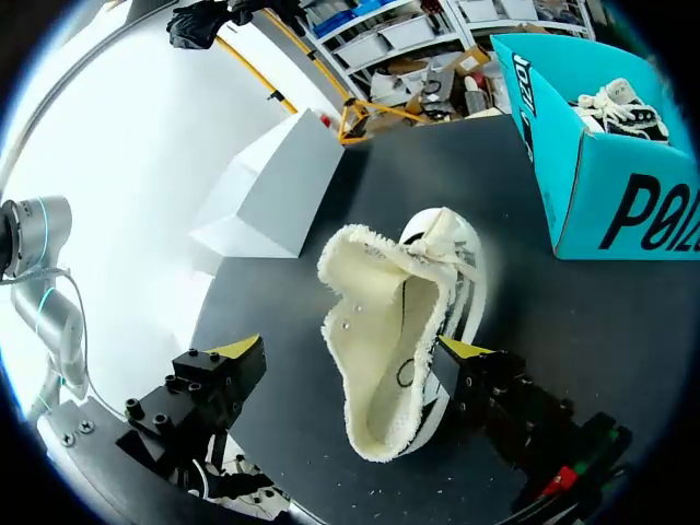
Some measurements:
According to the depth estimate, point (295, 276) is thirty-nine centimetres from the camera.
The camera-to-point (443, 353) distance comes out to ten centimetres.
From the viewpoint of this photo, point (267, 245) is thirty-nine centimetres away.
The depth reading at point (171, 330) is one hundred eight centimetres.
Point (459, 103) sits one hundred sixteen centimetres from the camera.
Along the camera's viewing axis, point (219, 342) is forty-five centimetres out.
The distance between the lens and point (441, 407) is sixteen centimetres.
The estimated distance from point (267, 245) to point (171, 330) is one hundred twenty-nine centimetres.
